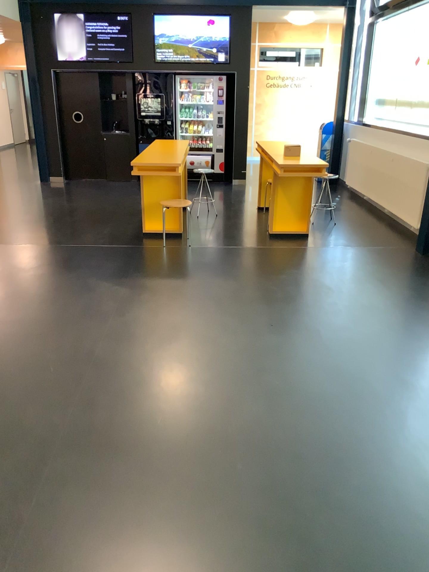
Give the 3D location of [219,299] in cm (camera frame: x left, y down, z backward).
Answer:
(-4, 16, -386)

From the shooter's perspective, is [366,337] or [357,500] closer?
[357,500]

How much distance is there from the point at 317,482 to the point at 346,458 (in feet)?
0.74

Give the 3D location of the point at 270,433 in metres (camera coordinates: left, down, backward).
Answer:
(-0.28, 0.76, -2.34)

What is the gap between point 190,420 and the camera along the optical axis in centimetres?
244

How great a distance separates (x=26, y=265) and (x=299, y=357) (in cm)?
280

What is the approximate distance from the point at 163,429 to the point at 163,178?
3122 mm

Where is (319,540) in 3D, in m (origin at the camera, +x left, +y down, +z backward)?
(-0.40, 0.98, -1.78)

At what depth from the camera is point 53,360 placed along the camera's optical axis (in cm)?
294

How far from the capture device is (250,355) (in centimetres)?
305

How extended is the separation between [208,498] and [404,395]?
4.28 ft

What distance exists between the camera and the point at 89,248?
4.96 meters

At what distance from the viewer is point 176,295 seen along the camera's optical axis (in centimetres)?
393

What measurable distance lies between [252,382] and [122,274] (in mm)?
1978

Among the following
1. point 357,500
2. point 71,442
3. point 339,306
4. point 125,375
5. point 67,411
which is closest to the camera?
point 357,500

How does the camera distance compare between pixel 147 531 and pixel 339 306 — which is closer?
pixel 147 531

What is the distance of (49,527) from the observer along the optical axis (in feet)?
5.97

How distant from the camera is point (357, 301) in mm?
3842

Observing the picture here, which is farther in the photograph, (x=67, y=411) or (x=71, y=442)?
(x=67, y=411)

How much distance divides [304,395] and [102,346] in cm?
133

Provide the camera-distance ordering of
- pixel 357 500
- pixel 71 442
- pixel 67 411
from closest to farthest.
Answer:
1. pixel 357 500
2. pixel 71 442
3. pixel 67 411

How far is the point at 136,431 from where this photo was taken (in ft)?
7.70

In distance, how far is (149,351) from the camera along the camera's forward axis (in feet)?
10.1
